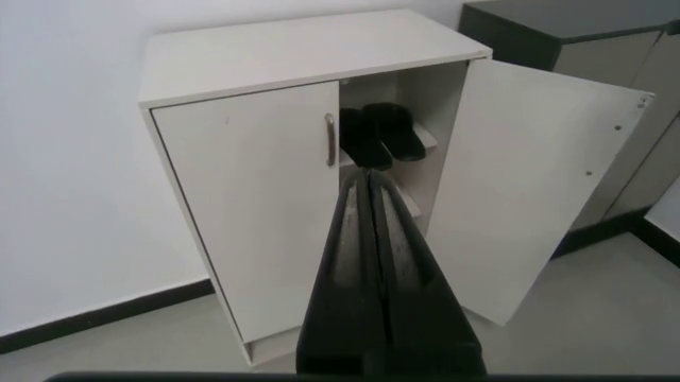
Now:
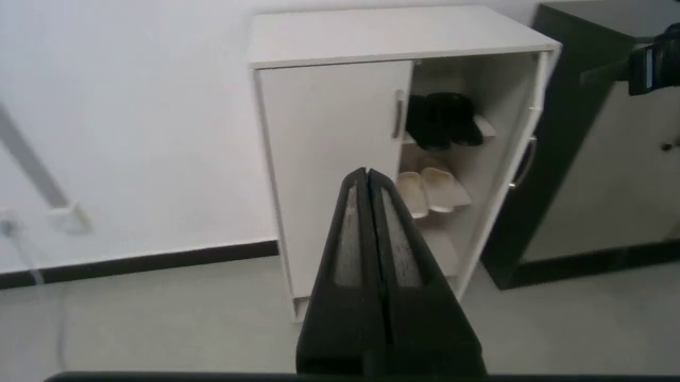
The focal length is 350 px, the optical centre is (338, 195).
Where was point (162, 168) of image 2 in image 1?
[67, 218]
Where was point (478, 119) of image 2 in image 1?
[418, 129]
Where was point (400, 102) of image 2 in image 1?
[330, 125]
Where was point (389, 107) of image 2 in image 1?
[320, 134]
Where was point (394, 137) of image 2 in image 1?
[330, 164]
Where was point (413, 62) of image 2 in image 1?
[340, 81]
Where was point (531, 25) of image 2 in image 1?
[459, 28]
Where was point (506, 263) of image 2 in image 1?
hidden
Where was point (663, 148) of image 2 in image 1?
hidden
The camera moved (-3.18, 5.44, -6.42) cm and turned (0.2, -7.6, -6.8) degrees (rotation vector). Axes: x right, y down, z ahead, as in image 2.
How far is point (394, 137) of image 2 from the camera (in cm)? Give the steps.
In image 1: (330, 164)
Lens distortion: small
Corrected for the turn = (330, 164) rotated by (-0.2, 7.6, 6.8) degrees = (380, 167)
Disparity in y = 167 - 137 = 30 px
Pixels from centre = 167 - 195 = -28 px
Depth = (focal length * move down - pixels from centre * move ahead) / disparity = (350 * 5.44 - (-28) * (-6.42)) / 30 = (1904 - 179.76) / 30 = 1724.24 / 30 = 57.5 cm
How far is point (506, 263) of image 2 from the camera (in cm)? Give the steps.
In image 1: hidden, so can't triangulate
Depth by eye ~ 94.3 cm
